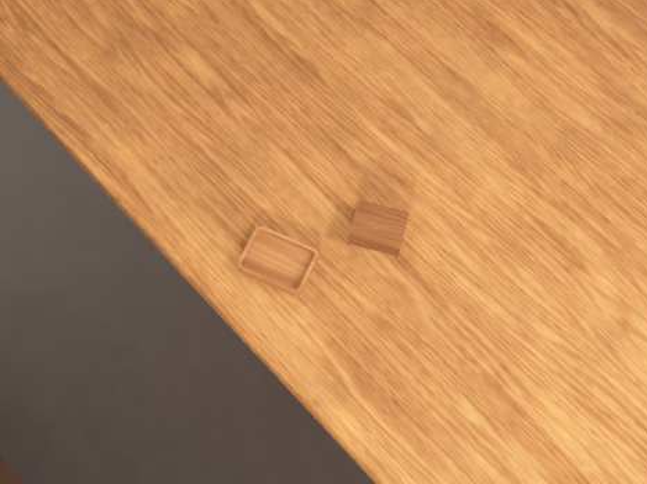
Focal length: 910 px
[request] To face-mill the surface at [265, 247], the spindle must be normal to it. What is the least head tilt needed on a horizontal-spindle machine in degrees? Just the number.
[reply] 90
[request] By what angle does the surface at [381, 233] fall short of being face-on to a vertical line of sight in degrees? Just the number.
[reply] 0
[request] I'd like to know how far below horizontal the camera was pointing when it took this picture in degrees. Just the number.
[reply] 68
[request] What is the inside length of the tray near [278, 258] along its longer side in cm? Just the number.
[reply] 7
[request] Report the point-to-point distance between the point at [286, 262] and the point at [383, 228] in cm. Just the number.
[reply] 11
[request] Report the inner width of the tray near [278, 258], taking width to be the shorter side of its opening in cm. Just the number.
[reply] 5
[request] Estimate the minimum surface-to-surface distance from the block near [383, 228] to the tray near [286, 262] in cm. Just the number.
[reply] 4
